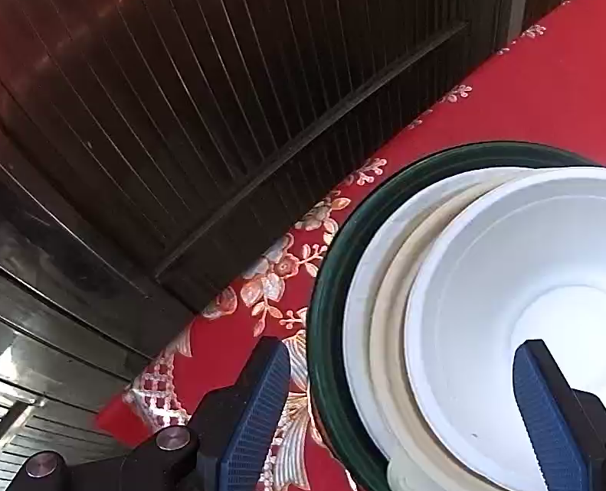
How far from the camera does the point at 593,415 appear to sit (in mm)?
74

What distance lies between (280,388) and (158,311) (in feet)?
1.63

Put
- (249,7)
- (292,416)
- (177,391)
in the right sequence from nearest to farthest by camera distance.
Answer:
(292,416) → (177,391) → (249,7)

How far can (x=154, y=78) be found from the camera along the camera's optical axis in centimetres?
38.3

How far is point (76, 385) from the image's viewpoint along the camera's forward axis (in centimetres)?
53.4

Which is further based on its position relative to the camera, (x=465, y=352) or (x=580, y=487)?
(x=465, y=352)

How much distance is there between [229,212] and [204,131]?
0.401ft

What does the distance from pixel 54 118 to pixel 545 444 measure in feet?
1.28

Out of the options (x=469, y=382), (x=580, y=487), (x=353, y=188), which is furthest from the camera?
(x=353, y=188)

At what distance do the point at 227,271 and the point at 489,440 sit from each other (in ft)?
1.73

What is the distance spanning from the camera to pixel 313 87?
0.53 meters

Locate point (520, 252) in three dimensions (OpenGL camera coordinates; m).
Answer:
(0.086, -0.003, -0.174)

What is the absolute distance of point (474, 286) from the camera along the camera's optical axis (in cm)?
17.2

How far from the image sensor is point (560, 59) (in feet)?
0.99

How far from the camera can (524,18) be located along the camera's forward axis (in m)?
0.68

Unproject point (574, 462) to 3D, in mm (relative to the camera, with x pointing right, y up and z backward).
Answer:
(46, -39, -67)

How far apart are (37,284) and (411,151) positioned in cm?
36.3

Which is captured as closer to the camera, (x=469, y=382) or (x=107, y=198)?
(x=469, y=382)

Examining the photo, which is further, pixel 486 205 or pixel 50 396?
pixel 50 396

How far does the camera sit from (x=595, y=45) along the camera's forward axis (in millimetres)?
302

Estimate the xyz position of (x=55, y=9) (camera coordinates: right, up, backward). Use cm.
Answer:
(-19.2, 16.7, -28.3)

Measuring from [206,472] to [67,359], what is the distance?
1.650 ft

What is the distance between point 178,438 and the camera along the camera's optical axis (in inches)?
3.22
